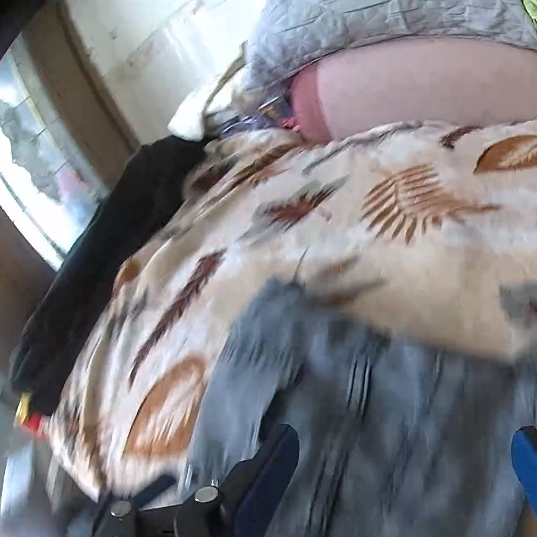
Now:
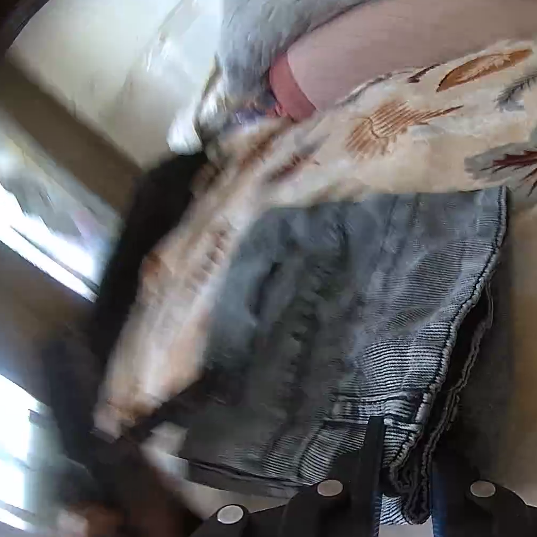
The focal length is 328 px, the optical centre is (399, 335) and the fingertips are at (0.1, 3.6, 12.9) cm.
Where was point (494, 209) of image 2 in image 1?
[529, 420]
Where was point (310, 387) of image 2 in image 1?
out of view
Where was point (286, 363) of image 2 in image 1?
[304, 524]
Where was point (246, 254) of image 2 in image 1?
[248, 350]
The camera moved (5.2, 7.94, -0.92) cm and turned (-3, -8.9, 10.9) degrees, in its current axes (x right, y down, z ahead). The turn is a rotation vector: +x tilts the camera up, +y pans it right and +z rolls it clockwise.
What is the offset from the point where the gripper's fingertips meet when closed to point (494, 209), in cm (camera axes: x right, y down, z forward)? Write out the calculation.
Same point in image 1: (529, 420)
Lens distortion: too large to triangulate
Estimated depth ≈ 16.4 cm
Right of the camera ≈ 5.1 cm
Down from the camera ≈ -6.8 cm
Offset = (right, down, depth) − fingertips = (5.1, -6.8, 16.4) − (0.1, 3.6, 12.9) = (5.0, -10.4, 3.5) cm
Between the fingers? no
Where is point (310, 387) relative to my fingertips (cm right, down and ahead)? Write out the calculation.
Same point in image 1: out of view, so can't triangulate
Estimated depth ≈ 14.6 cm
Right of the camera ≈ -4.1 cm
Down from the camera ≈ 2.4 cm
Offset = (right, down, depth) − fingertips = (-4.1, 2.4, 14.6) − (0.1, 3.6, 12.9) = (-4.2, -1.2, 1.7) cm
Between the fingers? no
